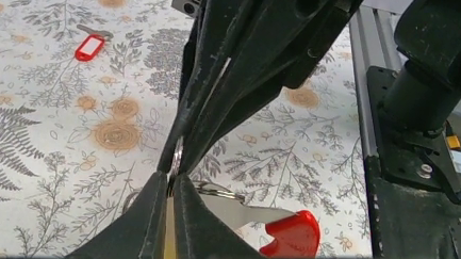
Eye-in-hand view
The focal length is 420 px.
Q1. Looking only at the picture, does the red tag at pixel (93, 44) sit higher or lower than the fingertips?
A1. In the picture, the red tag at pixel (93, 44) appears higher than the fingertips.

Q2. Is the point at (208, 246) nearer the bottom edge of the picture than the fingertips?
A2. Yes.

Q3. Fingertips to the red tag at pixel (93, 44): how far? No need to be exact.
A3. Measured at the fingertips, my distance to the red tag at pixel (93, 44) is 15 in.

